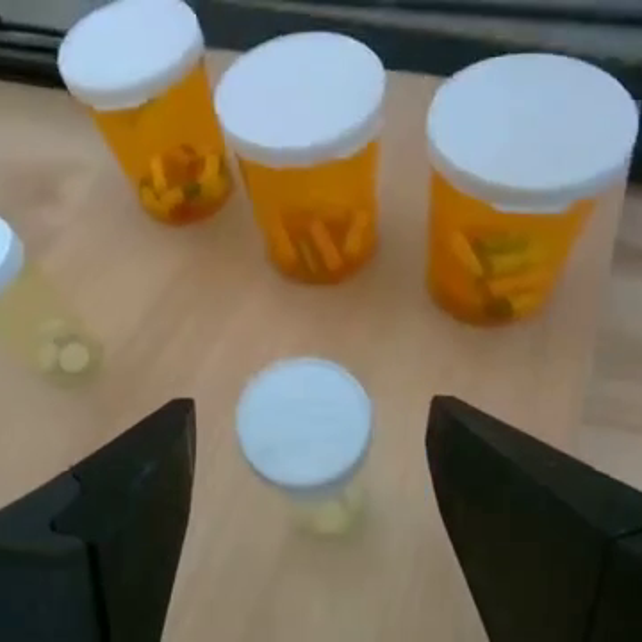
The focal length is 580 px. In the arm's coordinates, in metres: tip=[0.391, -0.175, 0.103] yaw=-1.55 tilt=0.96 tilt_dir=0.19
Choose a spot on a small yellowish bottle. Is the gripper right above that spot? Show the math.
Small yellowish bottle: pixel (307, 403)
Where the gripper would land: (321, 426)
Error right in the image: about -0.002 m
Error up in the image: about 0.005 m
Image right, in the arm's axes = (cos(yaw), sin(yaw)) = (cos(-1.55), sin(-1.55)) = (0.021, -1.000)
Image up, in the arm's axes = (-sin(yaw), cos(yaw)) = (1.000, 0.021)
Move = error right * image right + error up * image up = -0.002 * (0.021, -1.000) + 0.005 * (1.000, 0.021) = (0.005, 0.002) m
Goal = tip + move = (0.391, -0.175) + (0.005, 0.002) = (0.396, -0.173) m
Length of the move = sqrt(0.005^2 + 0.002^2) = 0.005 m
Lined up (within 0.02 m)? 0.005 < 0.02, so yes
